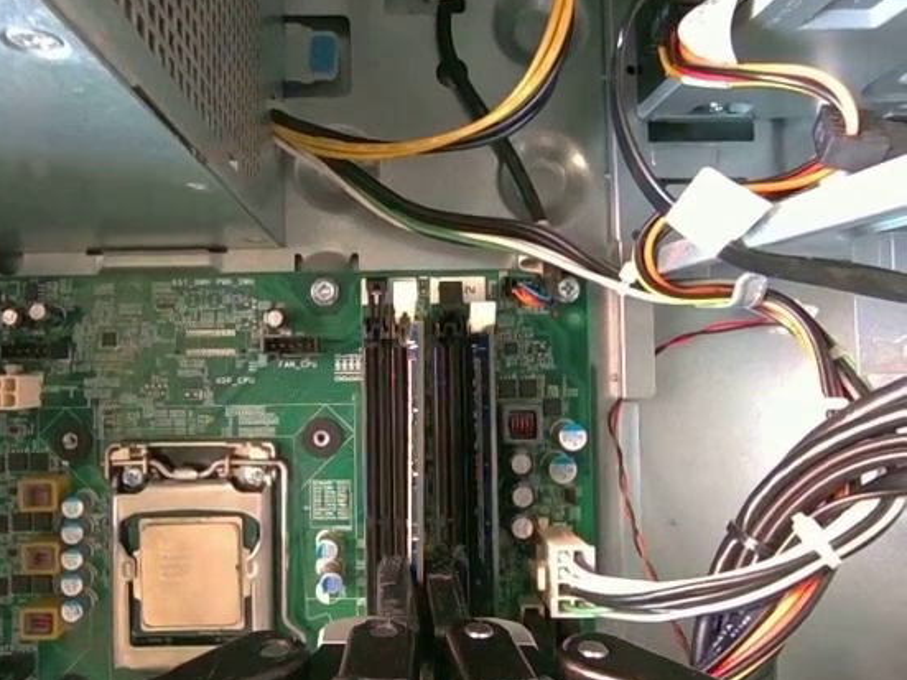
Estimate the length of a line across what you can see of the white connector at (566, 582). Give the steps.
Actual size ~ 2.3 cm
Edge pixels: (566, 527), (566, 616)
Apparent size = 616 - 527 = 89 px
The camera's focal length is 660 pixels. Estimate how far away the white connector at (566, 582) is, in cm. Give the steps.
Distance = focal length * actual size / apparent size = 660 * 2.3 / 89 = 17.1 cm
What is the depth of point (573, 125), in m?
0.21
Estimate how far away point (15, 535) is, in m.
0.19
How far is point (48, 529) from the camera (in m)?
0.19
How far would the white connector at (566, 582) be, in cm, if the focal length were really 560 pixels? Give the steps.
Distance = focal length * actual size / apparent size = 560 * 2.3 / 89 = 14.5 cm
